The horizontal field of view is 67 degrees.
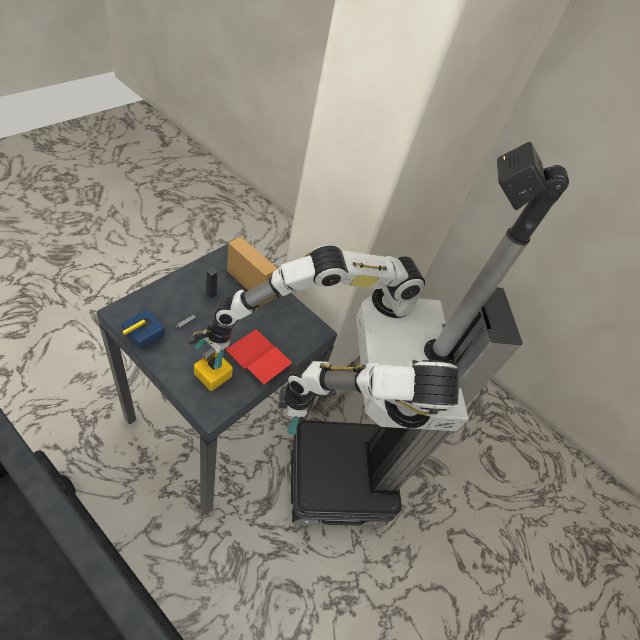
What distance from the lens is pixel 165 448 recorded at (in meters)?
2.211

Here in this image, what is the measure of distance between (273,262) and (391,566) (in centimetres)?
184.1

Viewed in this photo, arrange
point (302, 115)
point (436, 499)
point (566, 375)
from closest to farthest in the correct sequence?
point (436, 499), point (566, 375), point (302, 115)

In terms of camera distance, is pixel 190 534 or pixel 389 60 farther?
pixel 190 534

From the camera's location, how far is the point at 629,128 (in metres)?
1.753

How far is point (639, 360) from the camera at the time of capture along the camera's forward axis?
84.98 inches

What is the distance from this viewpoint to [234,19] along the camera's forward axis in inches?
110.38

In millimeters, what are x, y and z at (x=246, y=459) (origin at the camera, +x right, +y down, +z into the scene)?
(-344, 653, 2252)

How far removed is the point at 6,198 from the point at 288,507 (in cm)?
252.7

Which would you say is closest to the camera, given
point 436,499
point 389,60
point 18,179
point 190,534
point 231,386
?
point 389,60

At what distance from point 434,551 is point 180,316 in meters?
1.529

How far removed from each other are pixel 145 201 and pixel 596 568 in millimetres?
3266

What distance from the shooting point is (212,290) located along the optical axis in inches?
67.64

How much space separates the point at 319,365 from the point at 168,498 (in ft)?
4.532

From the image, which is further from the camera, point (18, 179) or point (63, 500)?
point (18, 179)

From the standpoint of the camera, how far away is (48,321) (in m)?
2.498

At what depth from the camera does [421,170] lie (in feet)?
4.813

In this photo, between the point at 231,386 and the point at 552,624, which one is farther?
the point at 552,624

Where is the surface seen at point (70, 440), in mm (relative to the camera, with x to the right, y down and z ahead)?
(-1116, 539, 2152)

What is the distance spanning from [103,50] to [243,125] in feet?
5.501

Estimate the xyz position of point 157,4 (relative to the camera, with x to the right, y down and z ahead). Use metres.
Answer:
(-1.083, -2.102, 3.206)

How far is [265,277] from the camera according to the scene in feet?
5.507

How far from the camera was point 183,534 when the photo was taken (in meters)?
2.006
